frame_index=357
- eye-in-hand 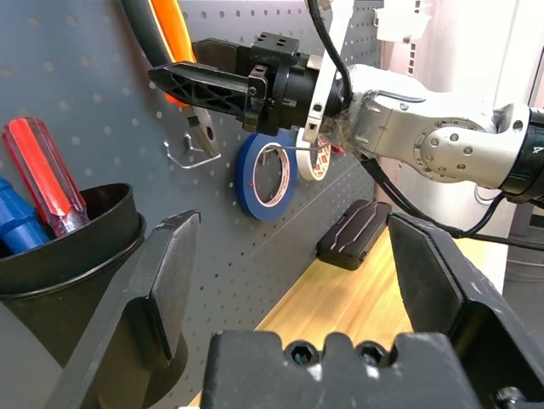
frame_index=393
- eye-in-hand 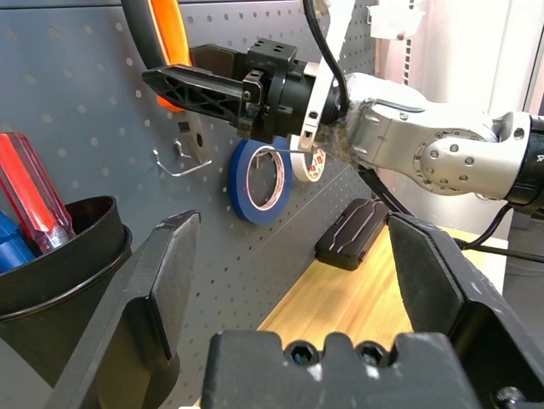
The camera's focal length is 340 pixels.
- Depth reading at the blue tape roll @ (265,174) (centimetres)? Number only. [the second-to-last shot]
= 43.1
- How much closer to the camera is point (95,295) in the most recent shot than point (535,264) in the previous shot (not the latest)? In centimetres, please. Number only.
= 118.4
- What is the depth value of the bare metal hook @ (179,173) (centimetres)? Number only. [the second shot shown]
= 32.0
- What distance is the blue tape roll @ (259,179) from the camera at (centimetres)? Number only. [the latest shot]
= 42.9
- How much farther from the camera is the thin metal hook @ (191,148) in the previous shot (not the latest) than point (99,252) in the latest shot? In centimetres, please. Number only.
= 16.6
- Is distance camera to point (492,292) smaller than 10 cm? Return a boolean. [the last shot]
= true
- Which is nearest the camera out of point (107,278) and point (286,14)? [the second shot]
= point (107,278)
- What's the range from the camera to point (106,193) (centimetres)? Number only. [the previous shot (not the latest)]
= 21.3
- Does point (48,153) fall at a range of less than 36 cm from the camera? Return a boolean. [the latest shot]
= true
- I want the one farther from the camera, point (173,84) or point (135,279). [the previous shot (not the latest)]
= point (173,84)
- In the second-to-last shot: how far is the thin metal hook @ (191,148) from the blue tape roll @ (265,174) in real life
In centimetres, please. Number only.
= 12.9
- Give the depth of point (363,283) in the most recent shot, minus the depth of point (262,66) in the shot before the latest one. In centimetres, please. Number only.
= 31.0
